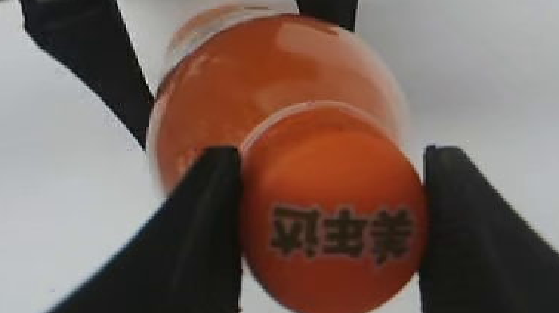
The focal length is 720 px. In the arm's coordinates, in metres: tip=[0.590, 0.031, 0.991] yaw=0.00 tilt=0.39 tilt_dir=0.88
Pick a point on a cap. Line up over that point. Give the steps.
Cap: at (331, 226)
Going straight down, the gripper lands at: (335, 204)
Offset right in the picture ≈ -0.004 m
Offset up in the picture ≈ 0.002 m
Picture right, in the arm's axes = (cos(yaw), sin(yaw)) = (cos(0.00), sin(0.00)) = (1.000, 0.000)
Picture up, in the arm's axes = (-sin(yaw), cos(yaw)) = (0.000, 1.000)
Move = offset right × picture right + offset up × picture up = -0.004 × (1.000, 0.000) + 0.002 × (0.000, 1.000) = (-0.004, 0.002) m
Goal = tip + move = (0.590, 0.031) + (-0.004, 0.002) = (0.586, 0.033) m
Length of the move = √((-0.004)² + 0.002²) = 0.004 m
Lined up before the move (within 0.02 m)? 0.004 < 0.02, so yes
